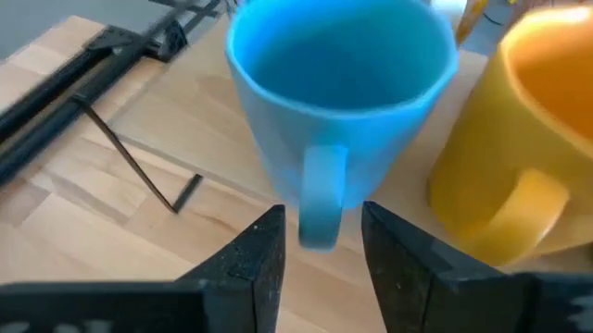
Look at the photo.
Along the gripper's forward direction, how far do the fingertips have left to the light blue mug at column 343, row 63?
around 0.072 metres

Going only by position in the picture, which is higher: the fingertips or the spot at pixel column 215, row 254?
the fingertips

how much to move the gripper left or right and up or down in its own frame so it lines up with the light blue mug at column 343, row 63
0.013 metres right, 0.051 metres up

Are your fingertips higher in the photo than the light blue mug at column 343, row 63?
no

